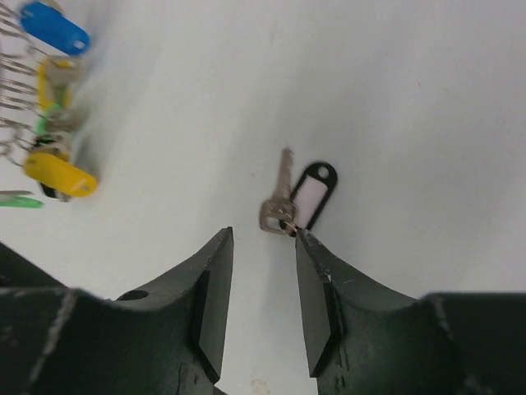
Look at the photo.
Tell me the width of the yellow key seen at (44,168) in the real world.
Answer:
2.0 centimetres
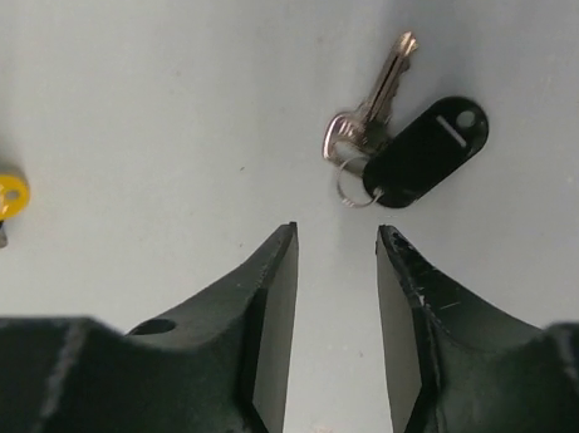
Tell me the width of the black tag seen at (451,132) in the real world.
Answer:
2.2 centimetres
